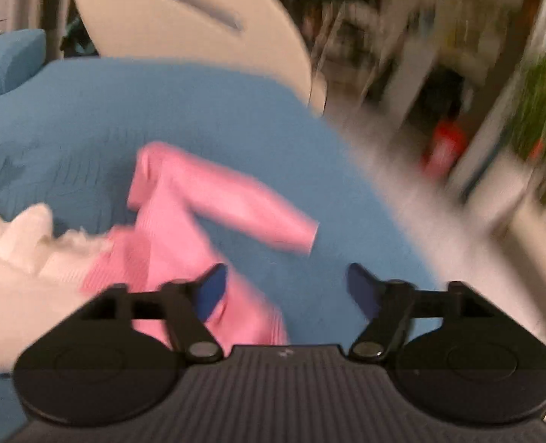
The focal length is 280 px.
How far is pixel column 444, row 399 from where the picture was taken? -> approximately 3.9 centimeters
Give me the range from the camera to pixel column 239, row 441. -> approximately 3.6 centimeters
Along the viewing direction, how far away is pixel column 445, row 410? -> approximately 3.6 centimeters
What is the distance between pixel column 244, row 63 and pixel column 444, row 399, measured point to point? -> approximately 99.9 centimeters
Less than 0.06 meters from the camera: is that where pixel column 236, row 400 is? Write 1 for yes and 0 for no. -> 1
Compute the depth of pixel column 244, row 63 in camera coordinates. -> approximately 84.8 centimeters
